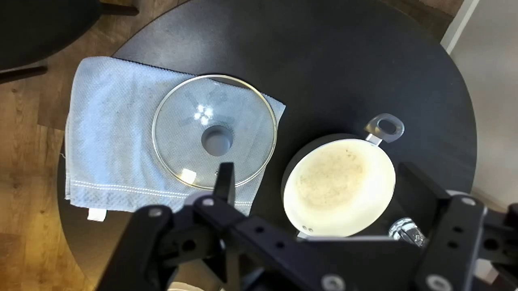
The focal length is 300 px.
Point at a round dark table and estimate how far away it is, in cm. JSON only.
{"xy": [344, 60], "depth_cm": 62.9}
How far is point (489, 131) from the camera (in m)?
1.173
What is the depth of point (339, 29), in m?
0.604
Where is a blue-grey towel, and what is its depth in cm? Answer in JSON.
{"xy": [109, 133], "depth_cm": 61.2}
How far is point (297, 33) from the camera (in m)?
0.595
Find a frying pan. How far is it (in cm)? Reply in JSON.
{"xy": [339, 187], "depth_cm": 75.0}
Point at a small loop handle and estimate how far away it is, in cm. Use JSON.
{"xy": [386, 127], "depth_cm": 67.3}
